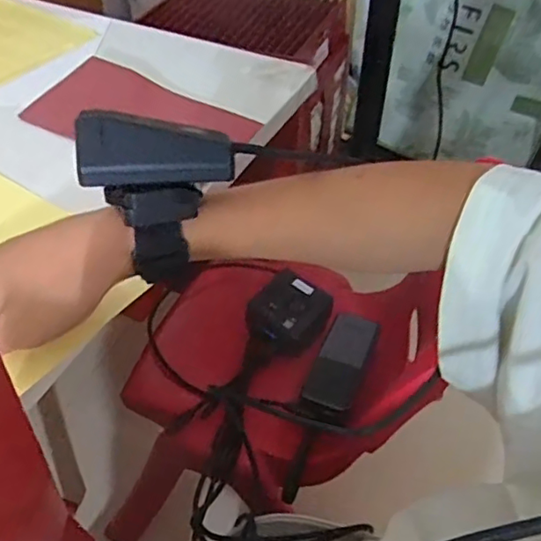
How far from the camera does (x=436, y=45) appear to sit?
1174 millimetres

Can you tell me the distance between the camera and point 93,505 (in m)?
0.785

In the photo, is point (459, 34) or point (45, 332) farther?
point (459, 34)

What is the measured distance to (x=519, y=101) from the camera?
115.9 cm

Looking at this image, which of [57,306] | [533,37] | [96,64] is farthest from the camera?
[533,37]

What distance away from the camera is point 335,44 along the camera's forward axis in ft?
2.637

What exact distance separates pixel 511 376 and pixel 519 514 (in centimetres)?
8.1

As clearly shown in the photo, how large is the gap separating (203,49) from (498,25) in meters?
0.742

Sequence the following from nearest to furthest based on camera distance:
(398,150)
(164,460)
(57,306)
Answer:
(57,306), (164,460), (398,150)

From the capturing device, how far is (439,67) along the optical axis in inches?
46.68

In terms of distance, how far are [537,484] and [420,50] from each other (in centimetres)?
106.3

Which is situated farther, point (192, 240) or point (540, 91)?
point (540, 91)

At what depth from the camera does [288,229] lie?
30.3 centimetres

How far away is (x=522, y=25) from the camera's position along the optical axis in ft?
3.589

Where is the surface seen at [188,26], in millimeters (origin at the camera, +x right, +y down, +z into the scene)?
(-113, -333, 835)

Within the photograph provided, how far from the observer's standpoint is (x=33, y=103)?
0.508 metres

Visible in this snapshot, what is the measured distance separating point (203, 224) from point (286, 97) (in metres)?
0.293

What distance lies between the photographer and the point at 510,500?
0.312 meters

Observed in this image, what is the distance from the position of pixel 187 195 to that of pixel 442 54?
3.369 feet

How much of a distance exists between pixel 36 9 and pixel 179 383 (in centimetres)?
42.8

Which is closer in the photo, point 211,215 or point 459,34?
point 211,215

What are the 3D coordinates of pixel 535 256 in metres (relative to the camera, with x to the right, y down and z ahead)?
(0.117, -0.006, 0.264)

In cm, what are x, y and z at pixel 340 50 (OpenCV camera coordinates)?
(9.4, -29.3, 81.5)
